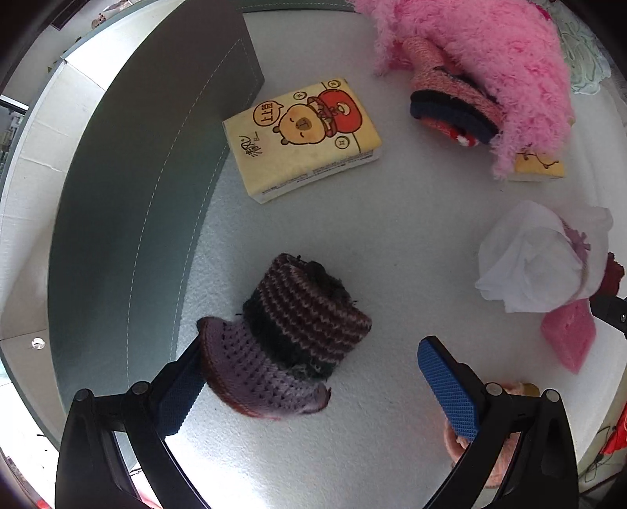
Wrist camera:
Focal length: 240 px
Between the grey storage box located at (129, 219) and the yellow tissue pack located at (301, 137), the more distant from the lens is the yellow tissue pack.
The depth of pixel (403, 271) is 129 mm.
The camera is separated from pixel (295, 420) by 134 mm.
The grey storage box located at (129, 219) and pixel (268, 240) are 77 mm apart.
Pixel (229, 295) lies at roughly 138 mm from the camera.
